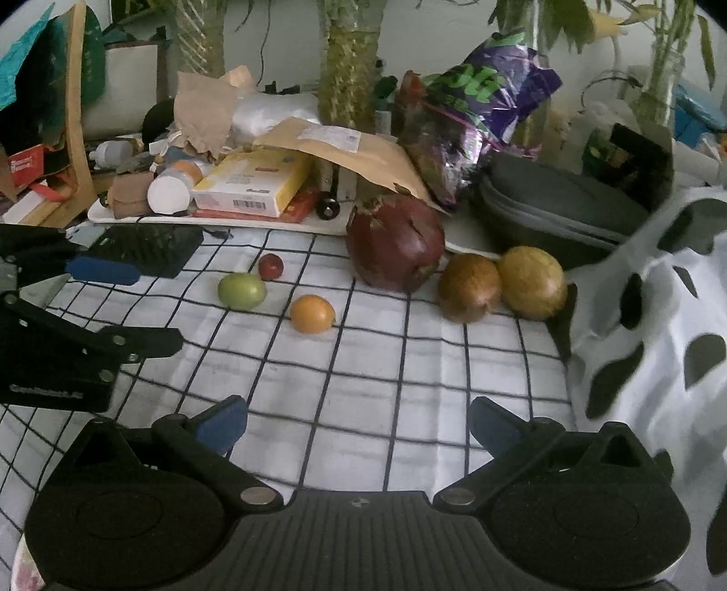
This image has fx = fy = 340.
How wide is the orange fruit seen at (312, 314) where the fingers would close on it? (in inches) Something like 1.3 in.
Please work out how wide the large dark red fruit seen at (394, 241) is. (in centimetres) It measures about 7.5 cm.
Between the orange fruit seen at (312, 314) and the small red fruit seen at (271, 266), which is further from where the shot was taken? That would be the small red fruit.
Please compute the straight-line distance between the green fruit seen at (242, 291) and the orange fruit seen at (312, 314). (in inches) 2.3 in or so.
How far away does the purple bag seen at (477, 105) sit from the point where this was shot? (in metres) 0.269 m.
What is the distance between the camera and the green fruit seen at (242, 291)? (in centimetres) Approximately 24.2 cm.
